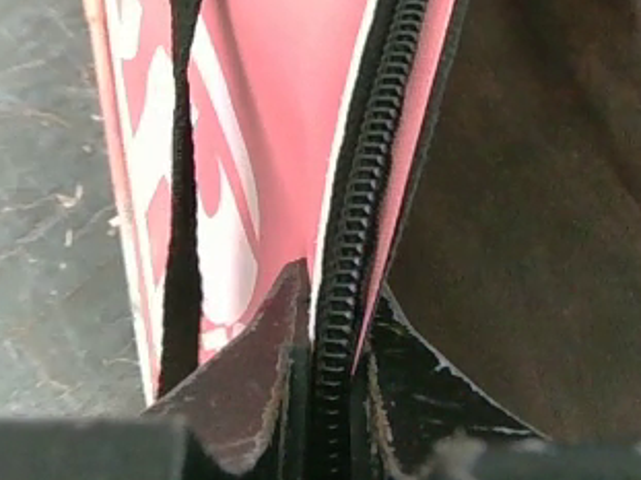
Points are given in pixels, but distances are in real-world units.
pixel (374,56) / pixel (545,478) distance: 8.1 centimeters
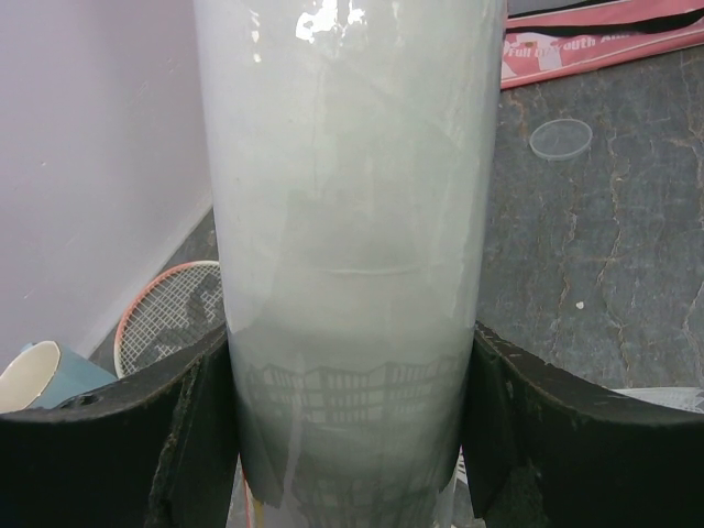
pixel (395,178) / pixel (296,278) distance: 2.7 centimeters
